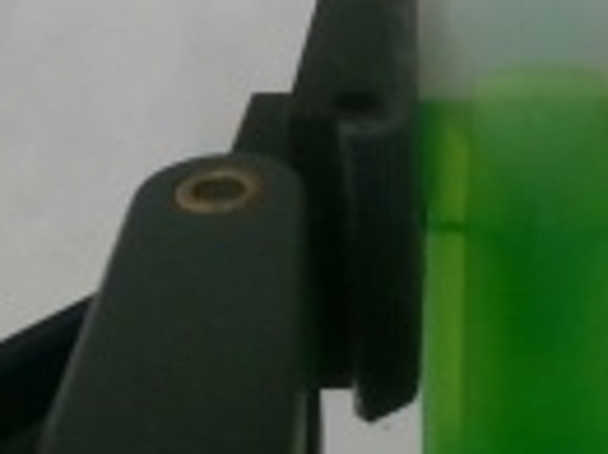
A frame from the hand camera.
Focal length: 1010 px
Is the spot at pixel (x=109, y=132) nearer to the point the photo was taken from than the highlighter at (x=536, y=2)?
A: No
B: Yes
Answer: A
Camera-to-spot at pixel (x=536, y=354) range?
A: 0.087 metres
B: 0.059 metres
C: 0.129 metres
Answer: A
Depth reading at the spot at pixel (x=44, y=220)?
A: 0.169 metres
B: 0.334 metres
C: 1.303 metres
D: 0.659 metres
Answer: A
Which is at less depth: the spot at pixel (x=563, y=229) or the spot at pixel (x=155, y=409)?
A: the spot at pixel (x=563, y=229)
B: the spot at pixel (x=155, y=409)
Answer: B
